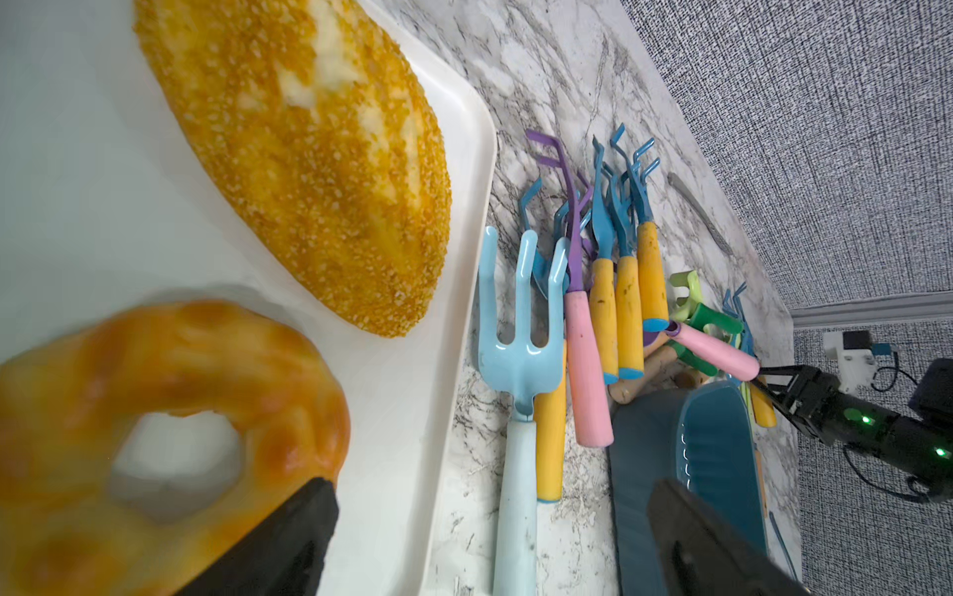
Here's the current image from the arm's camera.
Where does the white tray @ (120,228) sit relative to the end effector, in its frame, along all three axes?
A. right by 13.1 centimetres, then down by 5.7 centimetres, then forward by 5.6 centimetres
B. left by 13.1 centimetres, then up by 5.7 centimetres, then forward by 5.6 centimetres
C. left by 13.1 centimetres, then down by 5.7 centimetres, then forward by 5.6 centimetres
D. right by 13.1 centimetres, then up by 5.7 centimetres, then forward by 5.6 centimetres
B. left by 13.1 centimetres, then up by 5.7 centimetres, then forward by 5.6 centimetres
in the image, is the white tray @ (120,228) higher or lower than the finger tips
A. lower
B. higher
B. higher
